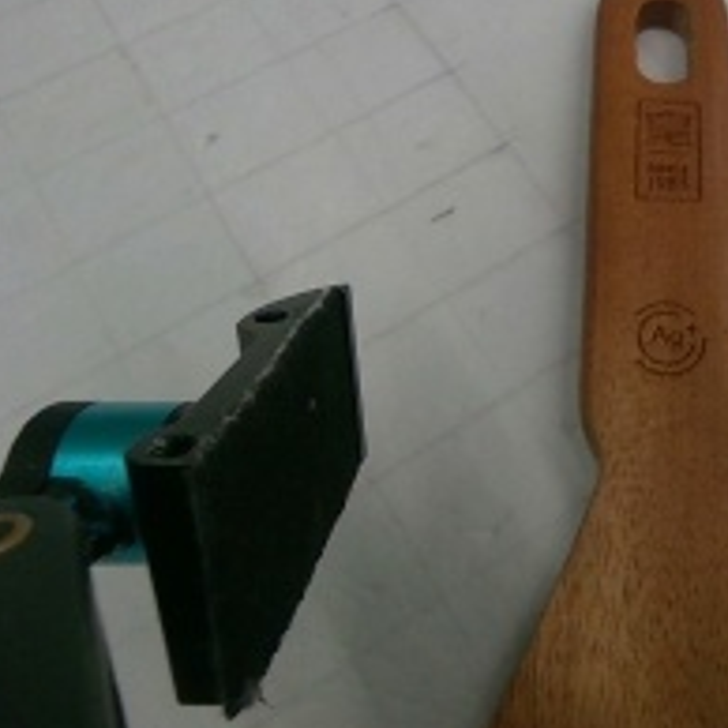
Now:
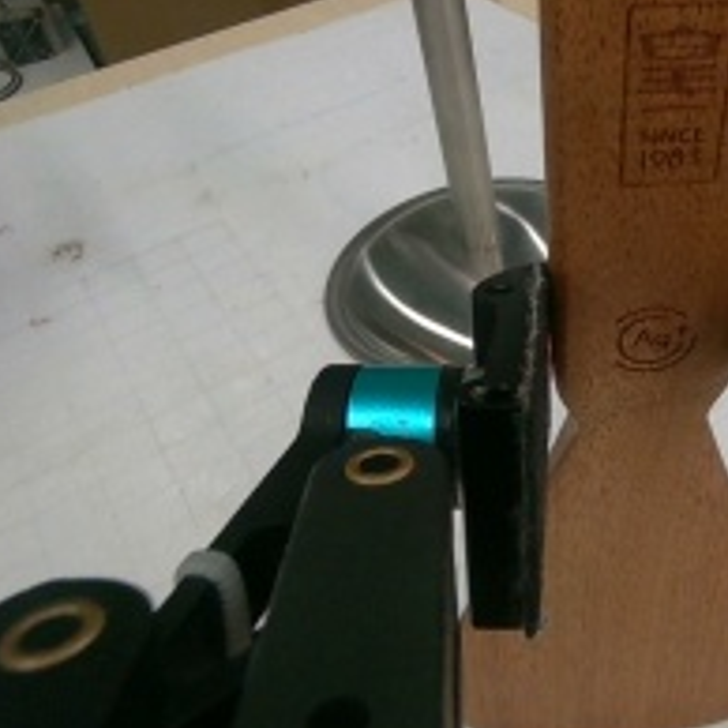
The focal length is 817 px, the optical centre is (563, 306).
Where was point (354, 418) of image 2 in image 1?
on the gripper
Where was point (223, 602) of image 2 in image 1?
on the gripper
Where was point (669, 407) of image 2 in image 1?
moved
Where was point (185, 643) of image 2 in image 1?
on the gripper
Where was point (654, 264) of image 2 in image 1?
moved
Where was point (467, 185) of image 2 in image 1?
out of view
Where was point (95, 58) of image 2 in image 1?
out of view
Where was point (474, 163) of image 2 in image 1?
out of view
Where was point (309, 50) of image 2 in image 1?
out of view
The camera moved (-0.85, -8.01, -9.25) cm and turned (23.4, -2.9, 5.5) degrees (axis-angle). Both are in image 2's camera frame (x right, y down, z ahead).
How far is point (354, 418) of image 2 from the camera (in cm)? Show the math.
Match in image 1: it moves with the camera, so can't triangulate
Estimated depth ≈ 8.0 cm
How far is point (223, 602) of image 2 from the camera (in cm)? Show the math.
Match in image 1: it moves with the camera, so can't triangulate
Estimated depth ≈ 6.4 cm
